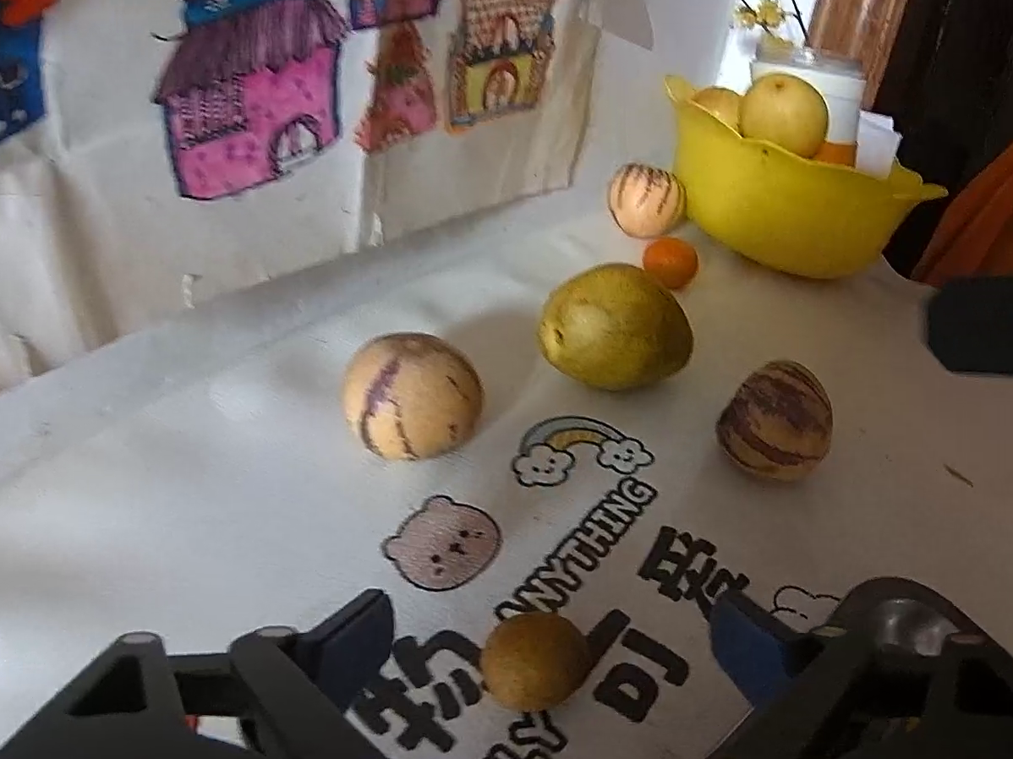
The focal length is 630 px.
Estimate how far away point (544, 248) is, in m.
0.372
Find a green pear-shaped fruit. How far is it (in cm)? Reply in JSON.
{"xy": [616, 328], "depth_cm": 24.5}
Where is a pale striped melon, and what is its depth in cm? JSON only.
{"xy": [413, 395], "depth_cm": 20.5}
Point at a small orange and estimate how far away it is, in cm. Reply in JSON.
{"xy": [670, 260], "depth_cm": 35.7}
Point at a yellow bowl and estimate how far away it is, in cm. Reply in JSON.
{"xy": [793, 218], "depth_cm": 36.1}
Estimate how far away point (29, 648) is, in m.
0.134
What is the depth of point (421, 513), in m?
0.210
